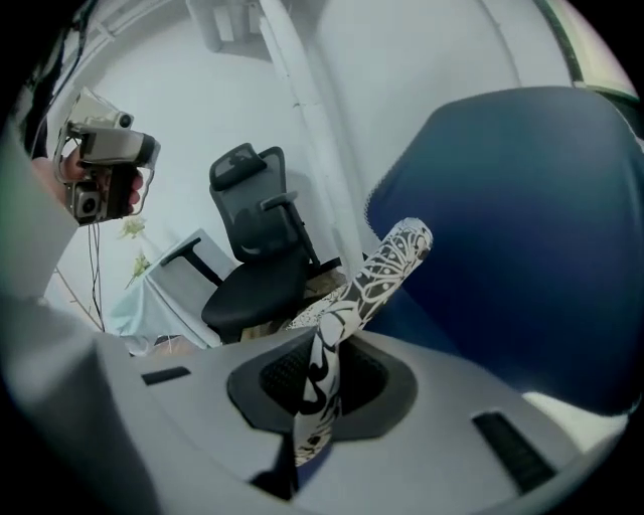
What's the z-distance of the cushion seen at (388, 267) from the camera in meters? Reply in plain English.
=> In this image, the depth of the cushion seen at (388, 267) is roughly 0.099 meters.
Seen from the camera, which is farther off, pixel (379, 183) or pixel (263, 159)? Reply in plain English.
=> Of pixel (379, 183) and pixel (263, 159), the one sitting further away is pixel (263, 159).
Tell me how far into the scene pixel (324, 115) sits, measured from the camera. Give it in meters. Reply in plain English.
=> The camera depth at pixel (324, 115) is 0.436 meters.
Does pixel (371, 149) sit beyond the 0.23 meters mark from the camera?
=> Yes.
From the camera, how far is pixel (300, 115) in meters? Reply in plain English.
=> From where the picture was taken, pixel (300, 115) is about 0.503 meters away.
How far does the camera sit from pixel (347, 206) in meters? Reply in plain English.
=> Relative to the camera, pixel (347, 206) sits at a depth of 0.613 meters.
